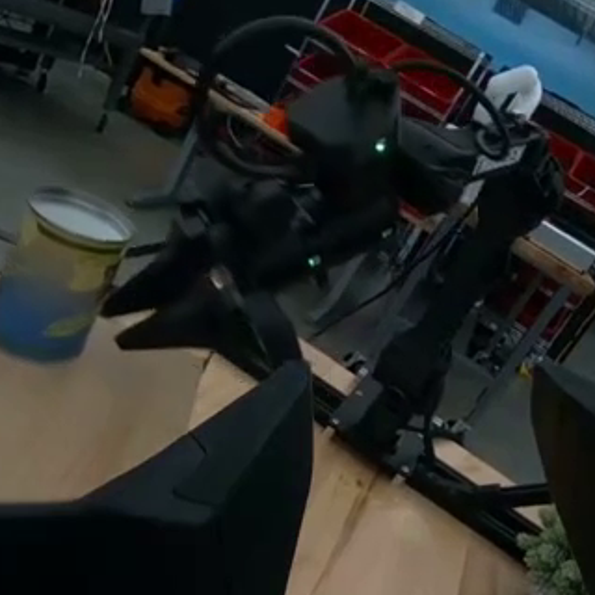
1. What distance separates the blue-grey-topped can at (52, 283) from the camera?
379 mm
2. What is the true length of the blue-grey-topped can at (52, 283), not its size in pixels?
115 mm
